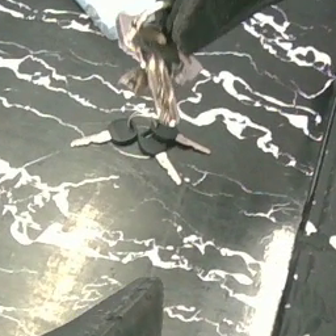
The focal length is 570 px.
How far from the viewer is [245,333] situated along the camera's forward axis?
432 mm

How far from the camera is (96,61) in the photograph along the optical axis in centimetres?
53.0

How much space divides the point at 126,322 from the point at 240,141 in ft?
1.309

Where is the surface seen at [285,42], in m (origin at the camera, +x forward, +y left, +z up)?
(0.563, -0.117, 0.124)

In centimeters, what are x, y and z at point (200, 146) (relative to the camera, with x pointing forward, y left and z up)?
(49.9, -3.0, 1.8)

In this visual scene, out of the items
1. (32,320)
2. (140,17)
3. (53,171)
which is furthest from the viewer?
(53,171)

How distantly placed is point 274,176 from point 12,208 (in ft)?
0.703

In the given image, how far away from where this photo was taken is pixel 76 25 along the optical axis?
0.544 m

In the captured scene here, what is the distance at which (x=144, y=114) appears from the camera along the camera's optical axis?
0.508 m

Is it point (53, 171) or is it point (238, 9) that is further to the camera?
point (53, 171)

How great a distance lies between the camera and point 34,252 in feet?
1.471

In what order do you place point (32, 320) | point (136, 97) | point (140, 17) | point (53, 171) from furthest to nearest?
1. point (136, 97)
2. point (53, 171)
3. point (32, 320)
4. point (140, 17)

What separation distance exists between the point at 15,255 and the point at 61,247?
3.3 centimetres

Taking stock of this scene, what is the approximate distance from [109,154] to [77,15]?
0.462ft

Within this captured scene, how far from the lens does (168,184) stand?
1.586ft

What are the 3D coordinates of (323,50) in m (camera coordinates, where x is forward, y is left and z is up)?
(0.565, -0.157, 0.118)

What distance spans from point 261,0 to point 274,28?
0.417m

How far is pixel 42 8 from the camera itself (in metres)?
0.548

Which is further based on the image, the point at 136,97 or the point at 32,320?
the point at 136,97

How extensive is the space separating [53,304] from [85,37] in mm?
240

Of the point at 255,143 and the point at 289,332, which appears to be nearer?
the point at 289,332

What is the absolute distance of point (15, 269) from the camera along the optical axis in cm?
44.2

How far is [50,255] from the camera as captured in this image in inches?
17.67
